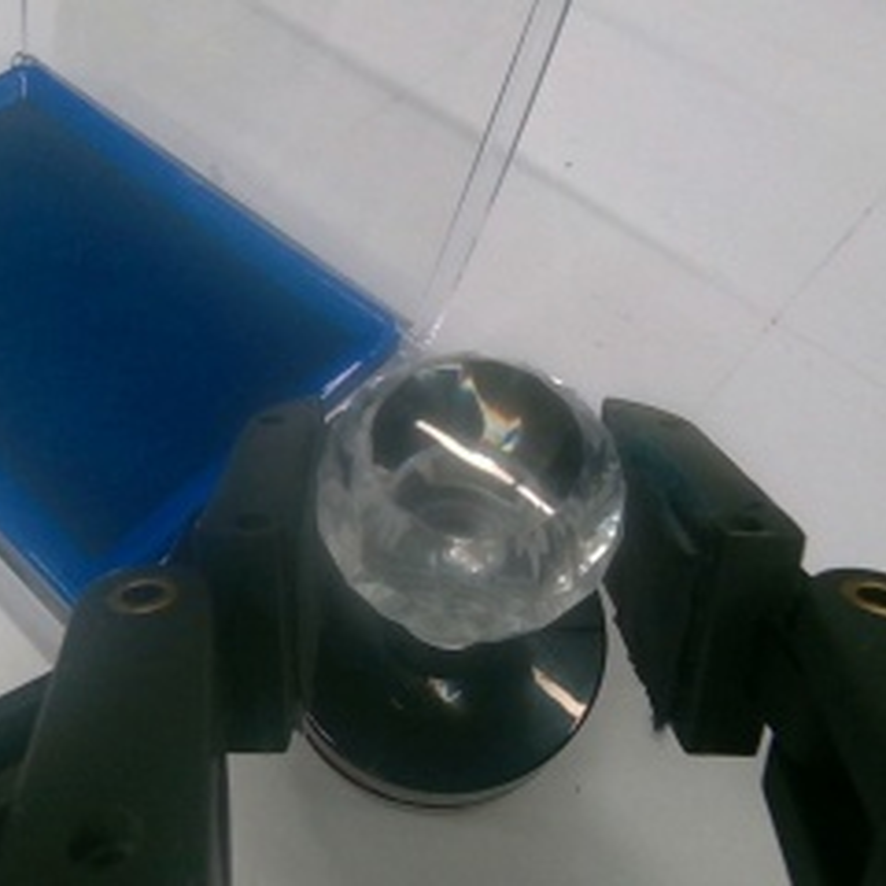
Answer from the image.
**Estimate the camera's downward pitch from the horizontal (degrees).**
59 degrees.

